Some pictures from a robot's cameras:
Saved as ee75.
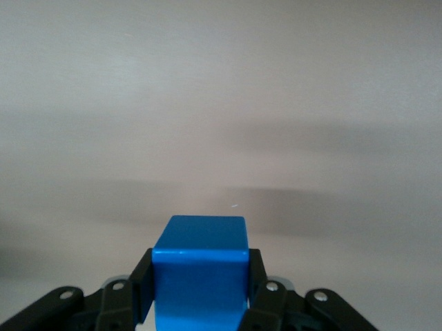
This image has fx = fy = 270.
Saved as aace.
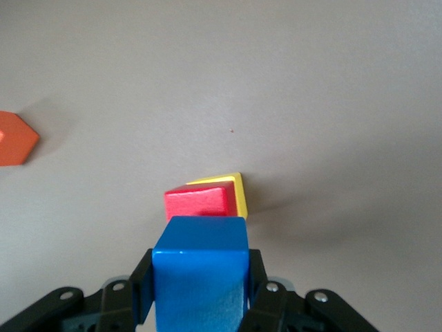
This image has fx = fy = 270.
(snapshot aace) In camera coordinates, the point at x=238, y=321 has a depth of 0.14 m.
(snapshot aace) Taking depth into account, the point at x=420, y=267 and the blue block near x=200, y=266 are 0.25 m apart.
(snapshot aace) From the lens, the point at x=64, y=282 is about 0.35 m away.
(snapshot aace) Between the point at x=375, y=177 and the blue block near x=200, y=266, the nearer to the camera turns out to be the blue block near x=200, y=266.
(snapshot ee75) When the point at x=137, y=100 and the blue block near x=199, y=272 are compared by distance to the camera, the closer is the blue block near x=199, y=272.
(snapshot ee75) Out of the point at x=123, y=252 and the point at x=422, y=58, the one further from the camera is the point at x=123, y=252.
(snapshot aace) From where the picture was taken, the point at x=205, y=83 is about 0.30 m away.
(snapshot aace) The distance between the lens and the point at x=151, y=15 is 0.30 m.
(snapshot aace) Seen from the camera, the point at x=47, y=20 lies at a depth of 0.33 m.
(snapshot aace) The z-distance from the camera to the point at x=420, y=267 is 0.27 m.
